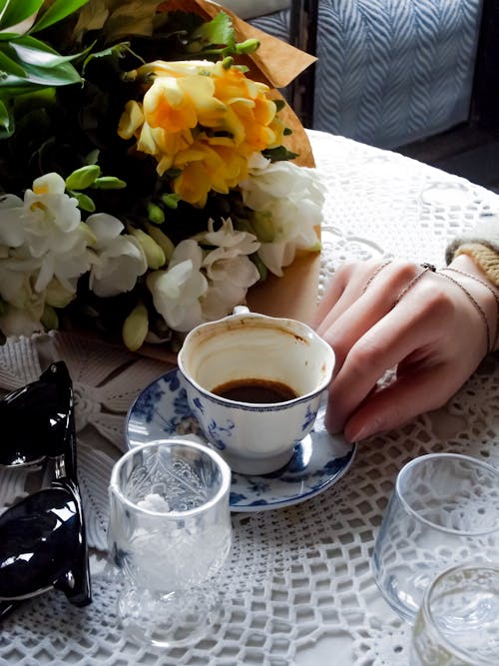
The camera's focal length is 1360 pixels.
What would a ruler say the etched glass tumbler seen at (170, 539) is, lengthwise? 8.9 cm.
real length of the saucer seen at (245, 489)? 10.7 cm.
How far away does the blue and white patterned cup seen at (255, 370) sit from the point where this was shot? 70.2 cm.
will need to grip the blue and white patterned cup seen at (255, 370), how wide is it 7.2 cm.
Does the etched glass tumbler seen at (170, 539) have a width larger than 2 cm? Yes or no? Yes.
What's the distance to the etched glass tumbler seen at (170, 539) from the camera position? 58.0 cm.
